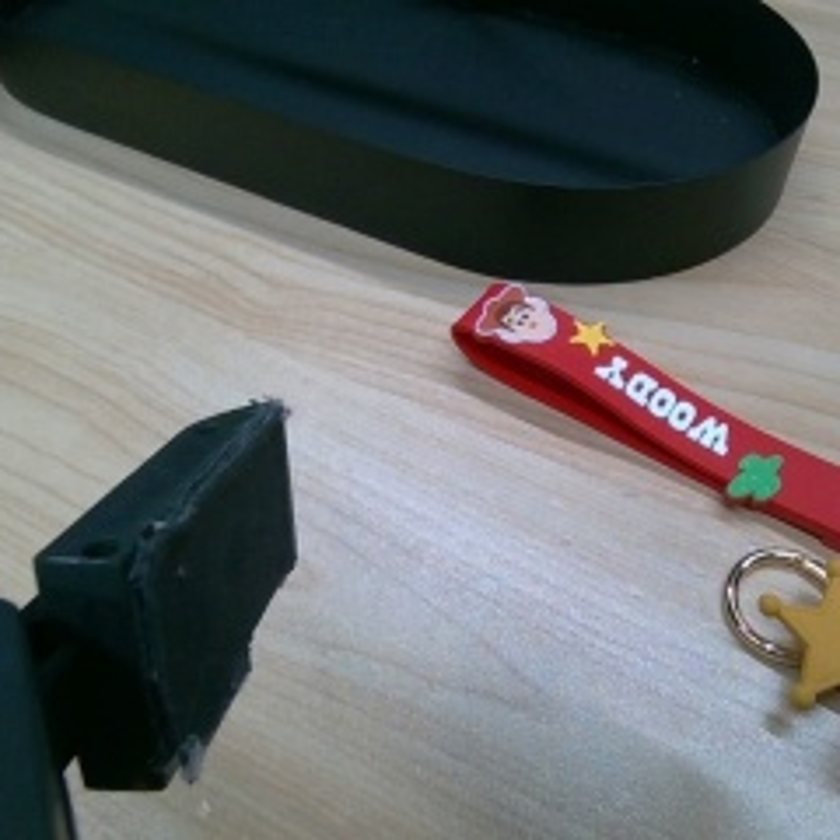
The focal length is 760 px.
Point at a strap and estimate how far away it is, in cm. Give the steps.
Pixel: (663, 418)
Edges: (655, 456), (691, 388)
Span in pixels = √((691 − 655)² + (456 − 388)²) = 77 px
Actual span ≈ 1.7 cm
Depth = focal length × actual span ÷ span in pixels = 760 × 1.7 ÷ 77 = 16.8 cm
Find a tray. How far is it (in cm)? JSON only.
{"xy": [481, 180], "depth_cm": 18.3}
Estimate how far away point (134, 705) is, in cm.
6.5
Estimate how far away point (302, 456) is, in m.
0.162
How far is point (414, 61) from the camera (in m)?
0.274
